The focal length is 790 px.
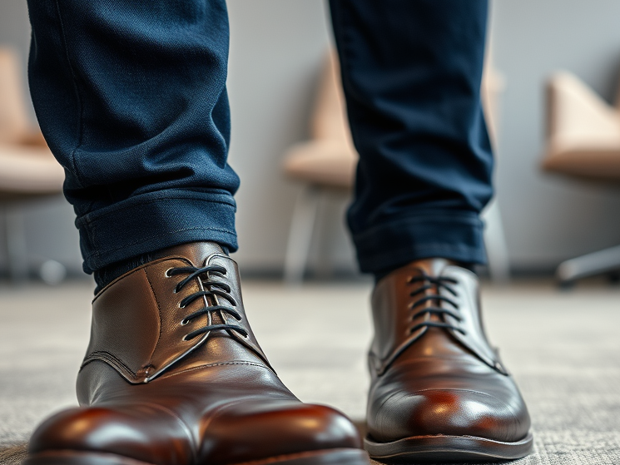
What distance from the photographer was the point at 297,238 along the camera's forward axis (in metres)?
2.89

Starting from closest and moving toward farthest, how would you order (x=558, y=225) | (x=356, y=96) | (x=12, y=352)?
(x=356, y=96) → (x=12, y=352) → (x=558, y=225)

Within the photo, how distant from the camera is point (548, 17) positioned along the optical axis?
9.60 ft

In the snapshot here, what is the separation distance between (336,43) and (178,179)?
248 millimetres

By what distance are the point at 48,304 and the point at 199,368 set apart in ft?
5.23

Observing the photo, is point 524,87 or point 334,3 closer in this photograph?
point 334,3

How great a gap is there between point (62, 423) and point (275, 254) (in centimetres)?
267

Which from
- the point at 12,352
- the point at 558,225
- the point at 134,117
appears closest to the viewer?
the point at 134,117

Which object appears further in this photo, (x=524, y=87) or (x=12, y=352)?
(x=524, y=87)

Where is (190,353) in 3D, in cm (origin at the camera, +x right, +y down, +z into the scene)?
(-7, 7, 43)

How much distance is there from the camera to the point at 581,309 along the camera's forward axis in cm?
171

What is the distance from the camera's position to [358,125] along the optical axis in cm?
64

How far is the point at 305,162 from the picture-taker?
2.35m

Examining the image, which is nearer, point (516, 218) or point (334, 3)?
point (334, 3)

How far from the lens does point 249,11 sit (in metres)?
3.04

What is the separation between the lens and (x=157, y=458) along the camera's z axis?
0.36 m

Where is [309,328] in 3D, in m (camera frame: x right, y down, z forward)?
(0.00, 0.16, 1.33)

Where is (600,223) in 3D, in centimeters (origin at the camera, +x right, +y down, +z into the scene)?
(105, -3, 286)

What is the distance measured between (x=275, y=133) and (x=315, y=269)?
0.55 m

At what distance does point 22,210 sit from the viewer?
3.08m

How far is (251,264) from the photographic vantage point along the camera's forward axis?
3.04 m

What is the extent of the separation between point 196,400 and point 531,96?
9.03 ft

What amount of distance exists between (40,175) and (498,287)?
1417mm
